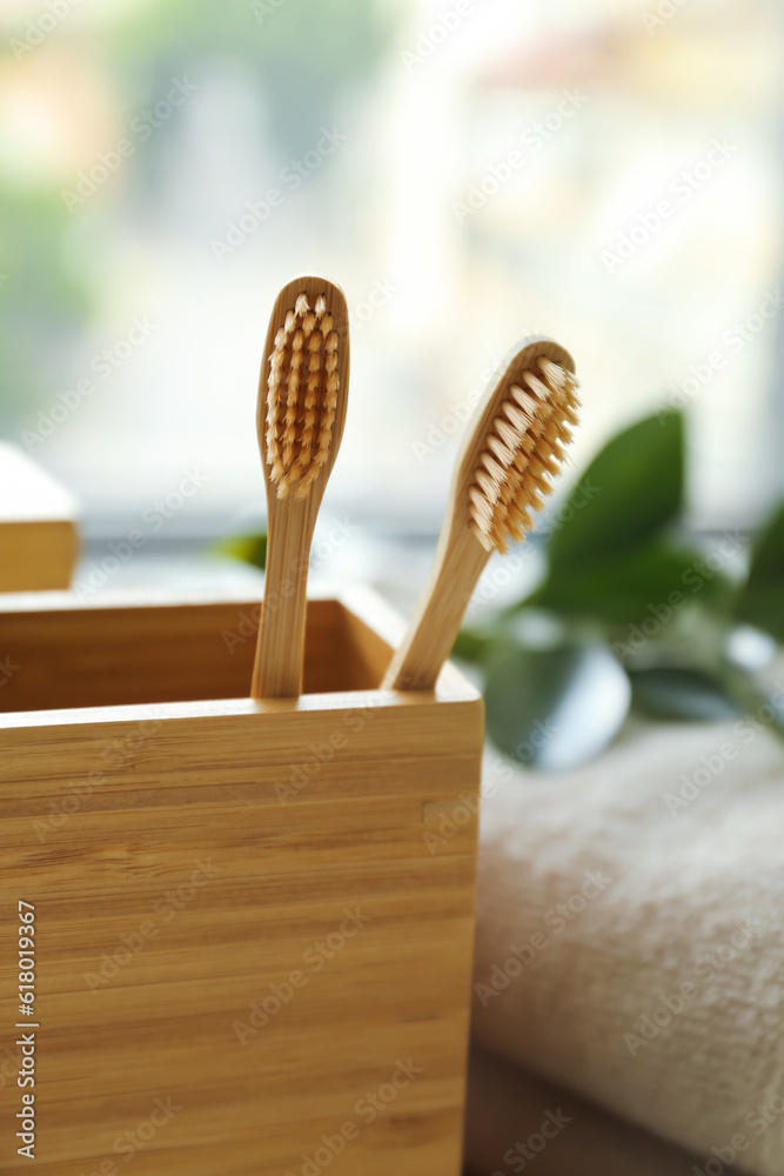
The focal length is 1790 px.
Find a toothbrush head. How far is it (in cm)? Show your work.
Location: (303, 386)
Endpoints: (294, 496), (313, 278)
Size in the image = √((313 - 294)² + (496 - 278)²) = 219 px
Physical size ≈ 3.0 cm
Depth = focal length · physical size / size in the image = 1790 · 3.0 / 219 = 24.5 cm
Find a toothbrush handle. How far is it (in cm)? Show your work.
Location: (283, 601)
Endpoints: (274, 697), (295, 500)
Size in the image = √((295 - 274)² + (697 - 500)²) = 198 px
Physical size ≈ 2.9 cm
Depth = focal length · physical size / size in the image = 1790 · 2.9 / 198 = 26.2 cm
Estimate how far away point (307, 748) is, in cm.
25.3
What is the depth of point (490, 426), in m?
0.253
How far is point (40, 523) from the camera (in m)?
0.336
